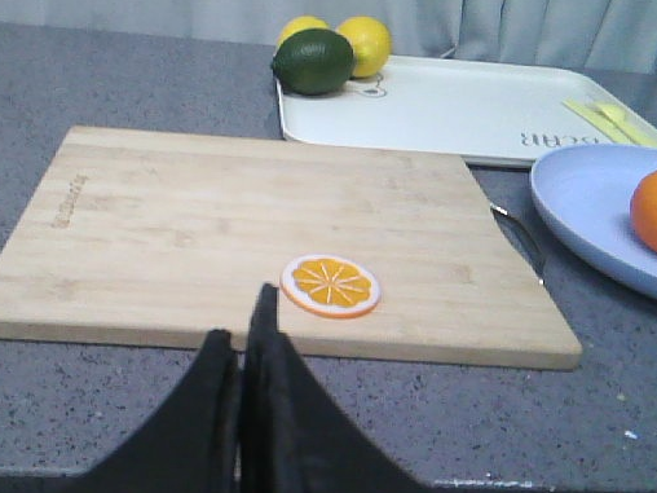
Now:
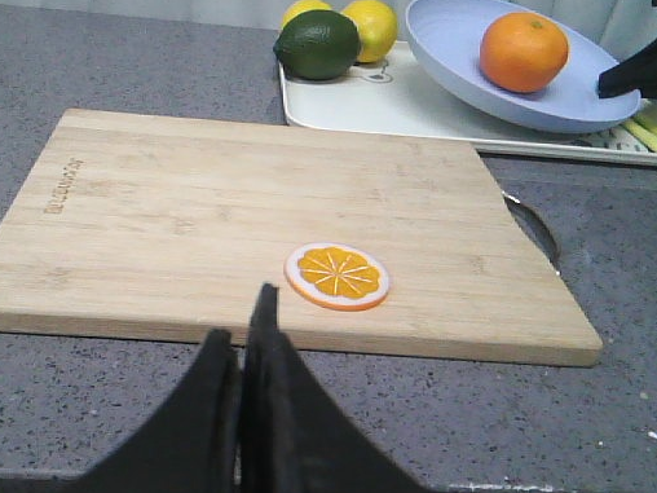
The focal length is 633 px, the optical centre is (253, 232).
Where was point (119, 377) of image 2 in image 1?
[123, 381]
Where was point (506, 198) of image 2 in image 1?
[493, 210]
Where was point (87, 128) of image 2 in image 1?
[91, 145]
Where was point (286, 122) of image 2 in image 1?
[283, 137]
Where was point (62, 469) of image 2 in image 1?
[70, 467]
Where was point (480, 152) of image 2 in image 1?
[470, 164]
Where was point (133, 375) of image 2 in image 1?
[137, 380]
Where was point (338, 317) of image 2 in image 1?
[330, 325]
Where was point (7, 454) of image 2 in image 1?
[18, 454]
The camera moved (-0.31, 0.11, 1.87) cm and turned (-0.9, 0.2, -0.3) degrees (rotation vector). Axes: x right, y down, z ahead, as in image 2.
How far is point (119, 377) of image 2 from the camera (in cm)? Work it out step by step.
Same point in image 1: (123, 381)
Lens distortion: small
Without the rotation = (123, 381) rotated by (0.9, -0.2, 0.3) degrees = (120, 370)
Disparity in y = 370 - 377 = -7 px, too small to triangulate
Estimated depth ≈ 30.2 cm
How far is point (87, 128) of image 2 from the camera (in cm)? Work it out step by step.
Same point in image 1: (91, 145)
Lens distortion: small
Without the rotation = (91, 145) rotated by (0.9, -0.2, 0.3) degrees = (89, 134)
Disparity in y = 134 - 128 = 6 px, too small to triangulate
Estimated depth ≈ 48.0 cm
